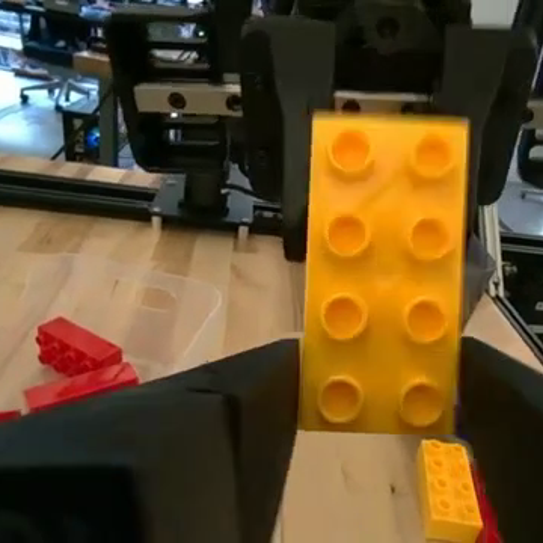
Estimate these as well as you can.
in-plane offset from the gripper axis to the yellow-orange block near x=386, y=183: 0.1 cm right, then 3.9 cm up
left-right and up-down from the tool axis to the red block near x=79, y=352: 19.1 cm left, then 11.2 cm down
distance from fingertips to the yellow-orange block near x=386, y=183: 3.9 cm
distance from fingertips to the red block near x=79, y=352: 30.4 cm
